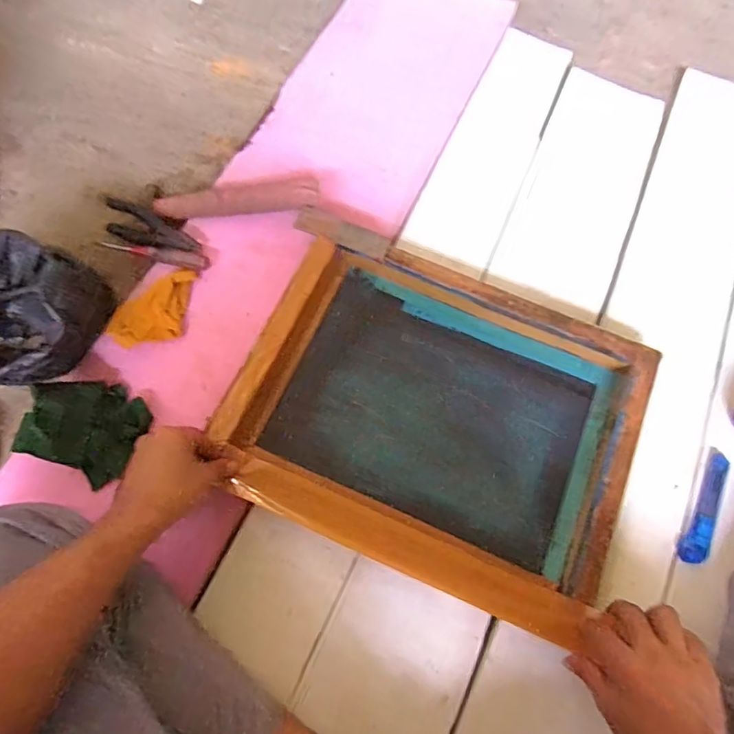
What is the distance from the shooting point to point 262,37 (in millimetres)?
880

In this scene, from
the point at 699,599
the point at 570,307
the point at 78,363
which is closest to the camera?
the point at 699,599

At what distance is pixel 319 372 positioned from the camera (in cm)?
66.7

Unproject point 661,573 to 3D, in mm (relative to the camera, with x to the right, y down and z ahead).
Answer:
(322, 226, 581)

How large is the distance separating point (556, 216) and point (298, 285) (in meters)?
0.383

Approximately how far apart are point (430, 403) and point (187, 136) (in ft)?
1.850

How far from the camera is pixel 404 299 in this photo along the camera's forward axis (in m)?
0.687

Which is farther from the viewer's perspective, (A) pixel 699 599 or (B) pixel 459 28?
(B) pixel 459 28

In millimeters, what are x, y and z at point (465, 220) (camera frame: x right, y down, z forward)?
(139, -206, 747)

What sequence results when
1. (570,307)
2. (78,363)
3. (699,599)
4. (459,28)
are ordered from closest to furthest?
(699,599) < (78,363) < (570,307) < (459,28)

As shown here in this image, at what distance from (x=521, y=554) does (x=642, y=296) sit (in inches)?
14.89

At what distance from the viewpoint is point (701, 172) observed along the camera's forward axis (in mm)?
771

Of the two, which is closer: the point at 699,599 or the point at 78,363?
the point at 699,599

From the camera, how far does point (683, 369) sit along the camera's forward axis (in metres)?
0.668

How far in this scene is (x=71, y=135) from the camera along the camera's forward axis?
0.809m

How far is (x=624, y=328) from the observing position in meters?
0.690

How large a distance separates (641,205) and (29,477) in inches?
34.05

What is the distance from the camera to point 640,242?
73.3 cm

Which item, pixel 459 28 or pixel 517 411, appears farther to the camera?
pixel 459 28

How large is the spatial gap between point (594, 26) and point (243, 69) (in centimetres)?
57.9

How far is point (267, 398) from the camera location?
64.2 cm

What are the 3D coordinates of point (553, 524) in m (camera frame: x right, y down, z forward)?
(0.210, 0.177, 0.599)

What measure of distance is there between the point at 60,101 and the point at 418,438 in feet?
2.475
